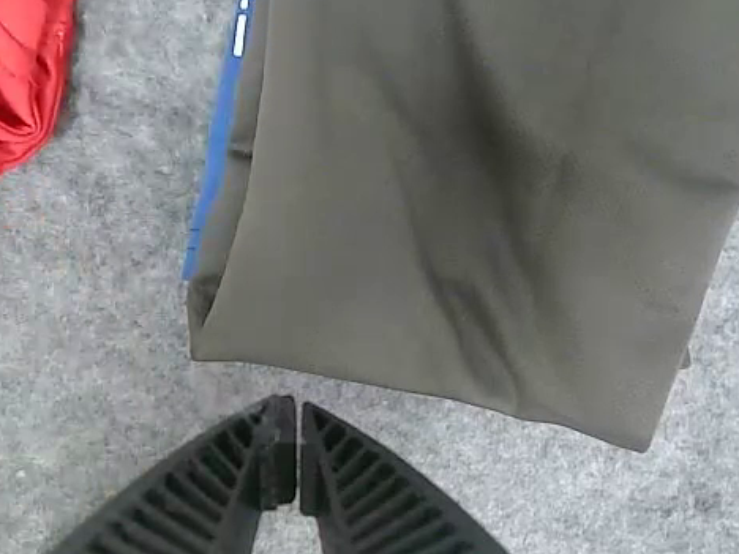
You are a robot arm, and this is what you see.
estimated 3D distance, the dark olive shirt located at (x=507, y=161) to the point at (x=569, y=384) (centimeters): 6.9
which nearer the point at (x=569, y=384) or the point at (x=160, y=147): point at (x=569, y=384)
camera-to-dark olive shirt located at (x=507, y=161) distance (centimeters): 21.1
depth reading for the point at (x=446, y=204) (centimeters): 22.0
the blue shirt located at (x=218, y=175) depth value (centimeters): 22.7
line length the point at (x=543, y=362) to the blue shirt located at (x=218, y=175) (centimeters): 11.7
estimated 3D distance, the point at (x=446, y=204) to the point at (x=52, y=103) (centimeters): 13.5
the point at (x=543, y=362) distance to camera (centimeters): 21.9
